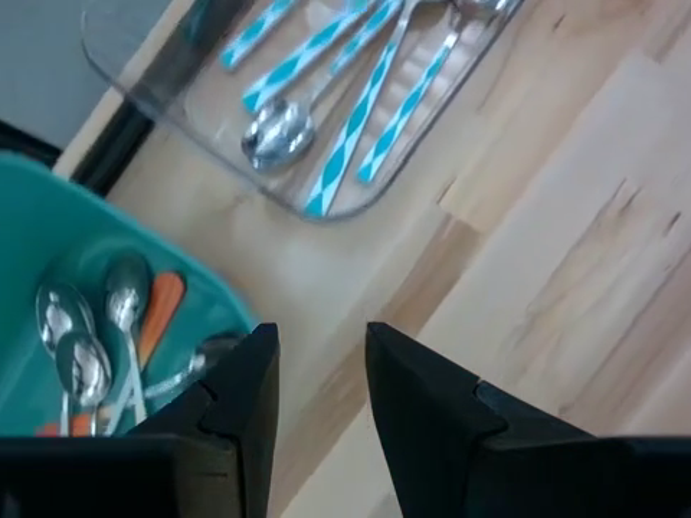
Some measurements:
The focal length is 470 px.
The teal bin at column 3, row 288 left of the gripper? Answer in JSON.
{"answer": true}
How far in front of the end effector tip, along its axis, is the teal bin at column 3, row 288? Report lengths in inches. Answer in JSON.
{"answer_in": 6.5}
